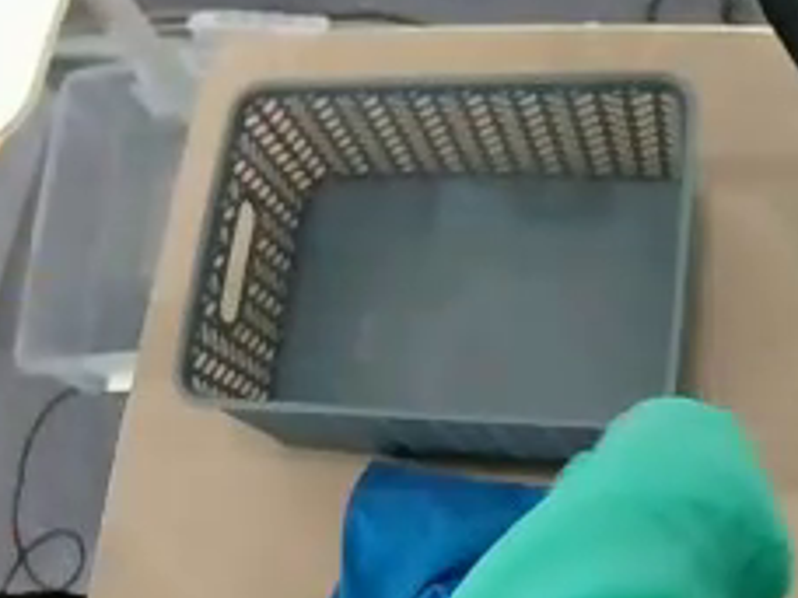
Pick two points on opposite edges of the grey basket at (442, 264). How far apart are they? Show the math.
True size: about 32.0 cm
Edges: (197, 269), (687, 269)
Size in pixels = 687 - 197 = 490 px
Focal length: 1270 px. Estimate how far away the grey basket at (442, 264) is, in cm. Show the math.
Distance = focal length * true size / size in pixels = 1270 * 32.0 / 490 = 82.9 cm
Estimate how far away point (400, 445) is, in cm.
79.3
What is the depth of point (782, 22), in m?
0.567
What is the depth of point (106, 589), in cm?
85.5
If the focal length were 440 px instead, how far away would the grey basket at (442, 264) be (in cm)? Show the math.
Distance = focal length * true size / size in pixels = 440 * 32.0 / 490 = 28.7 cm
